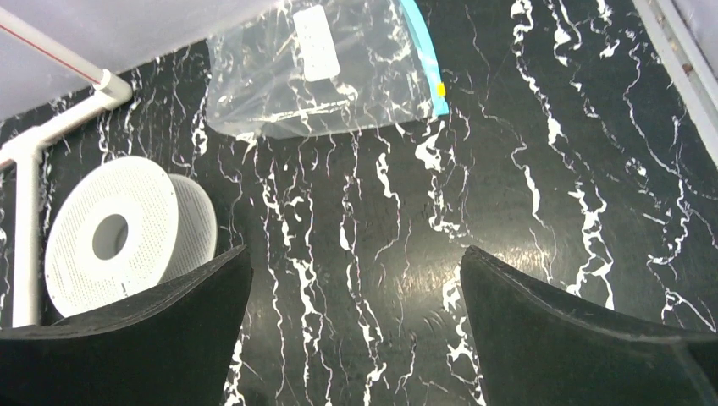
- i need the depth for the dark marbled table near (525, 212)
A) 22.1cm
B) 13.9cm
C) 35.1cm
D) 55.9cm
- C
- Who's closer to the camera, the spot at (365, 359) or the spot at (291, 186)?
A) the spot at (365, 359)
B) the spot at (291, 186)
- A
- Along the viewing direction, how far away is the spot at (636, 94)?
A) 34.9cm
B) 275.2cm
C) 138.3cm
D) 69.5cm
- A
- Which is the far one, the spot at (216, 74) or the spot at (525, 113)?
A) the spot at (525, 113)
B) the spot at (216, 74)
- B
- Which of the spot at (199, 137) and the spot at (444, 221) is at the greater distance from the camera?
A) the spot at (444, 221)
B) the spot at (199, 137)
- B
- how far the dark marbled table near (525, 212) from the spot at (365, 359)
A) 44.5cm
B) 21.1cm
- B
- Can you measure the spot at (444, 221) to the spot at (525, 113)?
A) 14.0cm
B) 8.1cm
- A
